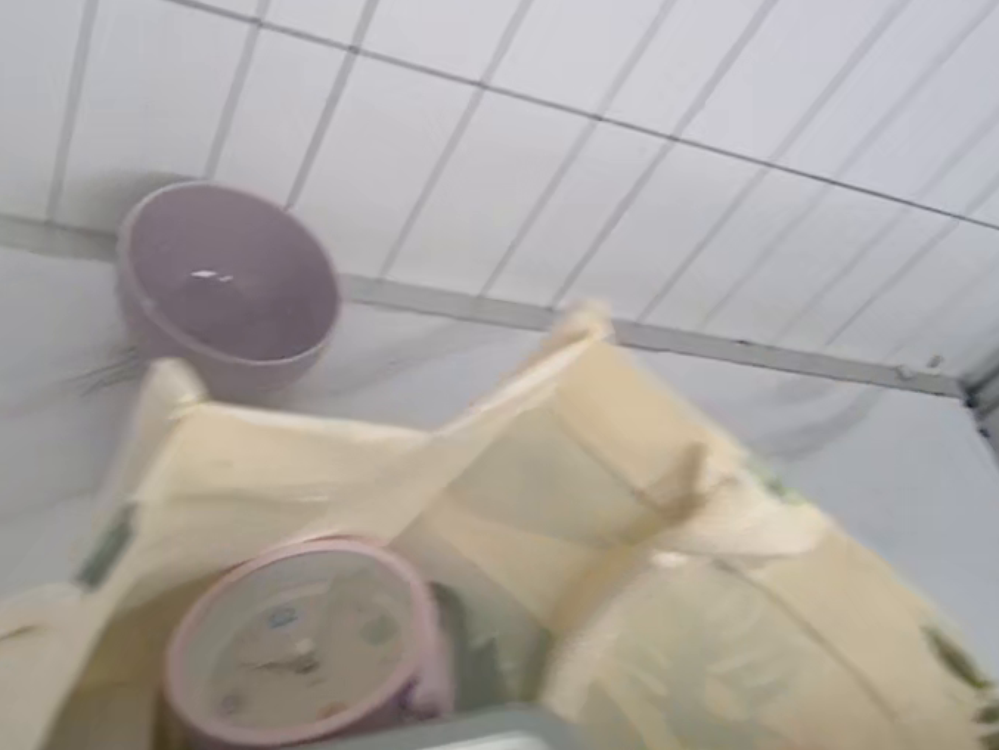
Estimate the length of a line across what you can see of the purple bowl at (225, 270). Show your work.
Physical size ≈ 11.3 cm
Edges: (121, 224), (322, 346)
Size in the image = √((322 − 121)² + (346 − 224)²) = 235 px
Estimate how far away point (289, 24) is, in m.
0.503
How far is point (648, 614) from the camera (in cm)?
29.8
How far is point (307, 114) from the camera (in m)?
0.547
